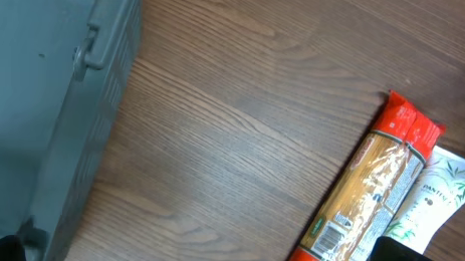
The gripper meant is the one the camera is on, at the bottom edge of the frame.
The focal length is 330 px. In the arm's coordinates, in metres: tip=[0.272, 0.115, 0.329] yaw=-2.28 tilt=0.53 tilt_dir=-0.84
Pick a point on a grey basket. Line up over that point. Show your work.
Grey basket: at (4, 41)
Spot straight below the gripper: (171, 182)
Gap right in the image ≈ -0.216 m
Gap up in the image ≈ 0.178 m
Image right, in the arm's axes = (cos(yaw), sin(yaw)) = (cos(-2.28), sin(-2.28)) = (-0.651, -0.759)
Image up, in the arm's axes = (-sin(yaw), cos(yaw)) = (0.759, -0.651)
Move = gap right × image right + gap up × image up = -0.216 × (-0.651, -0.759) + 0.178 × (0.759, -0.651) = (0.276, 0.048) m
Target = tip + move = (0.272, 0.115) + (0.276, 0.048) = (0.548, 0.163) m
Distance to move = √(0.276² + 0.048²) = 0.280 m
Lined up already (within 0.02 m)? 0.280 ≥ 0.02, so no
